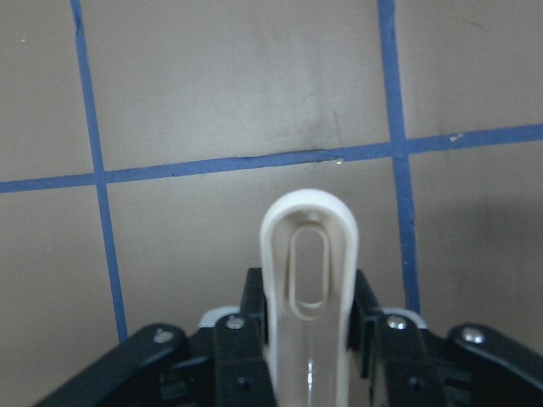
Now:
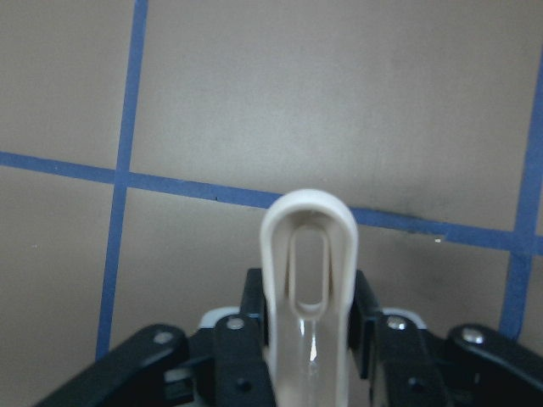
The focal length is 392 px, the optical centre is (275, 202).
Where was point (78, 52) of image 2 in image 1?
[42, 89]
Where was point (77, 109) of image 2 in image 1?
[53, 134]
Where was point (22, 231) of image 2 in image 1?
[36, 239]
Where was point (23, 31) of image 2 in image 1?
out of view
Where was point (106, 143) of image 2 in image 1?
[81, 154]
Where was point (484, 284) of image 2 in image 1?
[379, 186]
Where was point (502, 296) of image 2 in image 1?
[394, 191]
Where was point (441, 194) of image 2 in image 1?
[333, 127]
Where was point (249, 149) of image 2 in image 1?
[188, 130]
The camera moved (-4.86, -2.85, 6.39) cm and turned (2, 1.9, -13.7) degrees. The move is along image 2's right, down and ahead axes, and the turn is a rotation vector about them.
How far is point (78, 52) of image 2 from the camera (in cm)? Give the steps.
Same point in image 1: (42, 89)
Lens distortion: small
Corrected for the turn = (42, 89) rotated by (-2, -1.9, 13.7) degrees = (59, 48)
Shift in x = 59 - 78 = -19 px
Pixels from centre = 59 - 275 = -216 px
Depth = (focal length * move right - pixels from centre * move ahead) / shift = (392 * (-4.86) - (-216) * 6.39) / (-19) = (-1905.12 - (-1380.24)) / (-19) = -524.88 / (-19) = 27.6 cm
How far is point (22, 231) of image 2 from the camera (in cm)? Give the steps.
Same point in image 1: (36, 239)
Lens distortion: small
Corrected for the turn = (36, 239) rotated by (-2, -1.9, 13.7) degrees = (14, 193)
Shift in y = 193 - 231 = -38 px
Pixels from centre = 193 - 202 = -9 px
Depth = (focal length * move down - pixels from centre * move ahead) / shift = (392 * (-2.85) - (-9) * 6.39) / (-38) = (-1117.2 - (-57.51)) / (-38) = -1059.69 / (-38) = 27.9 cm
